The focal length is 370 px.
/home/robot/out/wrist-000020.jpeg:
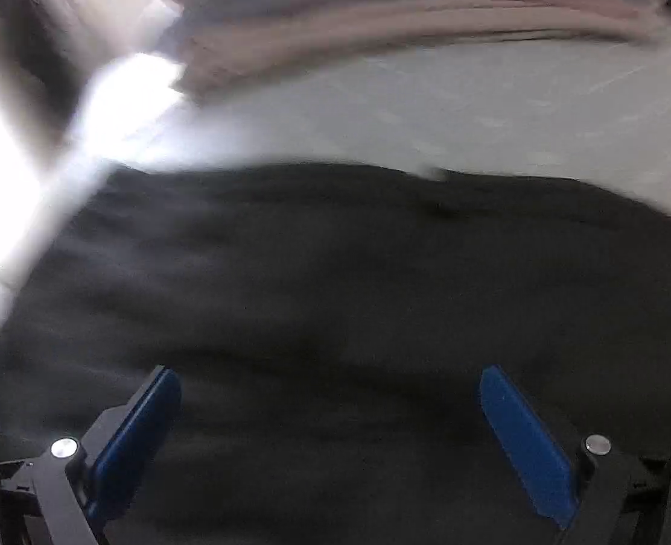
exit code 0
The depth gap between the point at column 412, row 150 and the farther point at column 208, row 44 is 64 mm.
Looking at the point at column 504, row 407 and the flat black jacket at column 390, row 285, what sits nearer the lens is the point at column 504, row 407.
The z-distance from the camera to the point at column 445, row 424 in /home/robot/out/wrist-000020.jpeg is 184 mm.
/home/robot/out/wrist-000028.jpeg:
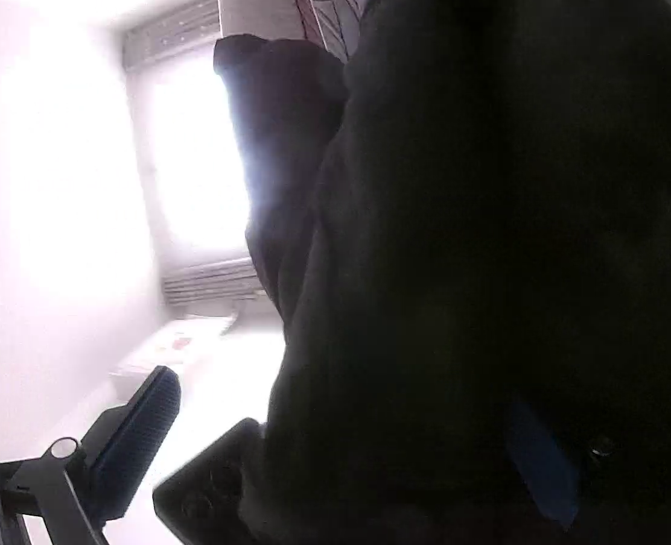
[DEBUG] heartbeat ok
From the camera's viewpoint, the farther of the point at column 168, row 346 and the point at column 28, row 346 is the point at column 168, row 346.
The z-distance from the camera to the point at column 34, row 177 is 1623 mm.
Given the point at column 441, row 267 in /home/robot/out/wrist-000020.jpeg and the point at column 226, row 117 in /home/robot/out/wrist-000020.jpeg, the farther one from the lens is the point at column 226, row 117 in /home/robot/out/wrist-000020.jpeg.
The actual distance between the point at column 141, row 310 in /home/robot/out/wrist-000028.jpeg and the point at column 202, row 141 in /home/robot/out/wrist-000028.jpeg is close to 1377 mm.
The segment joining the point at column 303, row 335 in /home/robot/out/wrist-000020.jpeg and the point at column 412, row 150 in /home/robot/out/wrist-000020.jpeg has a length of 227 mm.
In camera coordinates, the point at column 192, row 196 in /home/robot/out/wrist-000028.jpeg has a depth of 2704 mm.
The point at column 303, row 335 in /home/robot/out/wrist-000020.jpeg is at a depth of 237 mm.
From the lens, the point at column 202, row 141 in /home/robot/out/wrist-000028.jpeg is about 2574 mm away.
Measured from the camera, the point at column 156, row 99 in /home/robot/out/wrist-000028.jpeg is 2542 mm away.
